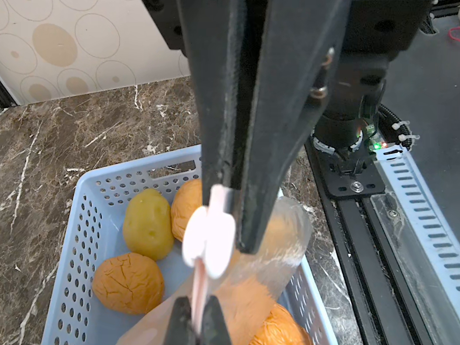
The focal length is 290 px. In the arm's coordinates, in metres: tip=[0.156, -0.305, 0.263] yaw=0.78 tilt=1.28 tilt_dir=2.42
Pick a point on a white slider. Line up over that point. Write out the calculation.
White slider: pixel (209, 240)
Spot straight below the gripper: (196, 308)
Offset right in the image ≈ 0.009 m
Offset up in the image ≈ 0.008 m
Image right, in the arm's axes = (cos(yaw), sin(yaw)) = (cos(0.78), sin(0.78)) = (0.711, 0.703)
Image up, in the arm's axes = (-sin(yaw), cos(yaw)) = (-0.703, 0.711)
Move = offset right * image right + offset up * image up = 0.009 * (0.711, 0.703) + 0.008 * (-0.703, 0.711) = (0.001, 0.012) m
New position = tip + move = (0.156, -0.305) + (0.001, 0.012) = (0.157, -0.293) m
Length of the move = sqrt(0.001^2 + 0.012^2) = 0.012 m
Lined up to begin with (within 0.02 m)? 0.012 < 0.02, so yes
